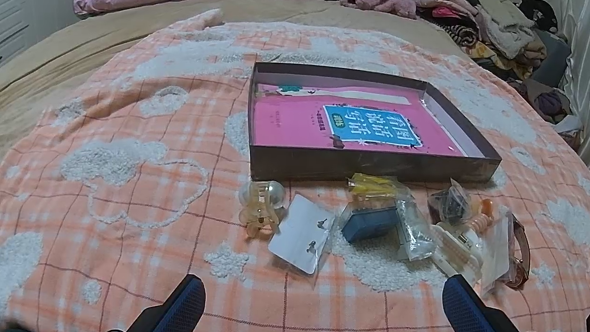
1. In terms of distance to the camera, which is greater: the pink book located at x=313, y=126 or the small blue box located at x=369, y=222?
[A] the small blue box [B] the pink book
[B]
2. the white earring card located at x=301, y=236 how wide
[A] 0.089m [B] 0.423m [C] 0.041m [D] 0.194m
[C]
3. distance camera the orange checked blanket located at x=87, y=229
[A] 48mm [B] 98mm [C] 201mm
[C]
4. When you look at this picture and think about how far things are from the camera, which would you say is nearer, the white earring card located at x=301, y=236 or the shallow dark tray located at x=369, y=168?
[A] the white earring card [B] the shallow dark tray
[A]
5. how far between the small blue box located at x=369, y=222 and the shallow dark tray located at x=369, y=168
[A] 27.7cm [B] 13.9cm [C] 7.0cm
[C]
